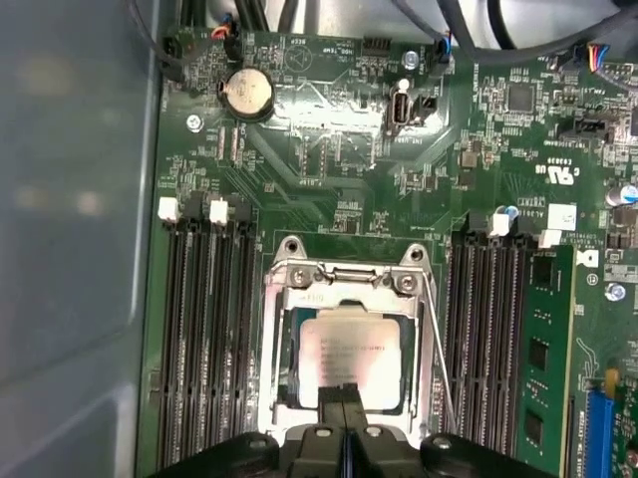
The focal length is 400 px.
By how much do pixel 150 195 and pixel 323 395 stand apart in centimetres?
11.2

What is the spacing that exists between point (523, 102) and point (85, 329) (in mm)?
202

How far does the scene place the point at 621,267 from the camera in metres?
0.179

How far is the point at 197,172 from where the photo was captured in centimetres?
17.5

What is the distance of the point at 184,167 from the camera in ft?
0.575

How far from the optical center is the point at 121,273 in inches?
6.11

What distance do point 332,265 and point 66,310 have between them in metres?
0.098

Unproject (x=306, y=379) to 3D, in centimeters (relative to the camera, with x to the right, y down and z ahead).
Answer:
(-0.4, 5.8, 16.7)

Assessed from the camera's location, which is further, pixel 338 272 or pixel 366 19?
pixel 366 19

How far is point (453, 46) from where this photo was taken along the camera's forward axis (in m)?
0.179

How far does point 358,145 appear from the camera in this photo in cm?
17.7

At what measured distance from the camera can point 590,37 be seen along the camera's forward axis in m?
0.169

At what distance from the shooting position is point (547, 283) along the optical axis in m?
0.158

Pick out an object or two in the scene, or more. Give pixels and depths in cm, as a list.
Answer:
- green memory stick (543, 359): 15.7 cm
- motherboard (339, 190): 17.7 cm
- cpu cover (268, 344): 17.3 cm

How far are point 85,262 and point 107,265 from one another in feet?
0.049

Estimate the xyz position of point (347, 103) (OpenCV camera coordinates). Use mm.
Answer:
(14, -63, 177)

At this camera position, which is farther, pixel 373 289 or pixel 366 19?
pixel 366 19
